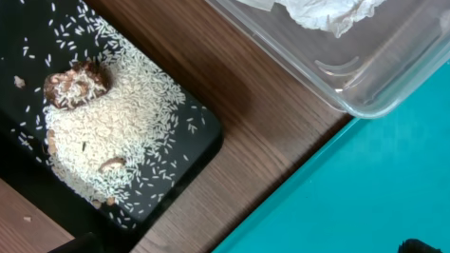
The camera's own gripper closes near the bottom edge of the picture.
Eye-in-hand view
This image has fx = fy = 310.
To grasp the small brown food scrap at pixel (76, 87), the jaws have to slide left.
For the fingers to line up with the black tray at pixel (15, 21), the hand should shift 9.2 inches left.
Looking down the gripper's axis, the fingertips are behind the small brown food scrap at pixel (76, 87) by 8.1 inches.
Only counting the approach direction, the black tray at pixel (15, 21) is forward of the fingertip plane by 9.9 inches.
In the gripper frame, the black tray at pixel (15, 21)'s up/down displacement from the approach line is 1.8 inches up.
